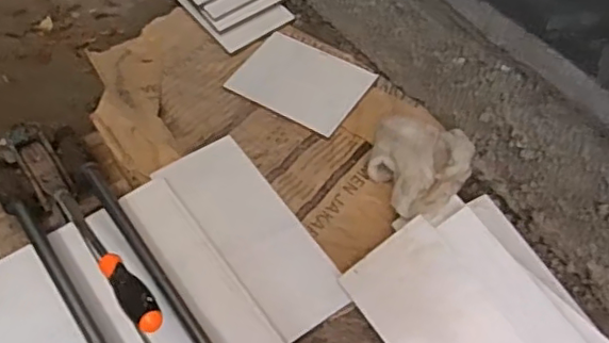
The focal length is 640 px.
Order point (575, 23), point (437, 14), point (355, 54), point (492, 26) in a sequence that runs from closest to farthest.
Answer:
point (575, 23) < point (492, 26) < point (437, 14) < point (355, 54)

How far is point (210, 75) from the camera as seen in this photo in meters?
1.095

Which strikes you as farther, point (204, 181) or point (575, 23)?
point (204, 181)

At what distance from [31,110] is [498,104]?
0.721 metres

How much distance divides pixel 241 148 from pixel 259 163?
0.123 feet

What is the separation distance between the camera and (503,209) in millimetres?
969

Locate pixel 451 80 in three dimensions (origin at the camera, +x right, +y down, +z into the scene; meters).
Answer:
(0.211, -0.130, 0.919)

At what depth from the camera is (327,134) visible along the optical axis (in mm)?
1002

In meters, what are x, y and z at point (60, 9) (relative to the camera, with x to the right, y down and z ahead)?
(-0.456, -0.303, 1.176)

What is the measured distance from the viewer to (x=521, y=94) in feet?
2.695

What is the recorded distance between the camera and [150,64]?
108.5 centimetres

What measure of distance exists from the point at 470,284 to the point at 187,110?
1.731ft

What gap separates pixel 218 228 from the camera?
0.880 m

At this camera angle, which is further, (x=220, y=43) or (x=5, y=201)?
(x=220, y=43)

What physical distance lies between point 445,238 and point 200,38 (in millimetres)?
564

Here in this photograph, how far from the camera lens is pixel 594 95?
2.320 ft

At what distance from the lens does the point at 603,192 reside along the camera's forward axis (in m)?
0.793

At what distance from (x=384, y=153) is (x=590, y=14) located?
13.45 inches

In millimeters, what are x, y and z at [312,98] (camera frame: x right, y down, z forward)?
(13, -121, 1059)

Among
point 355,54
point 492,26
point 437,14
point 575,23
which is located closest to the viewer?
point 575,23

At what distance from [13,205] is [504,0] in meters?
0.655

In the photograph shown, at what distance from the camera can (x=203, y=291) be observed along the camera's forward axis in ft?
2.641

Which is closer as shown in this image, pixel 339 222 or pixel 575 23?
pixel 575 23
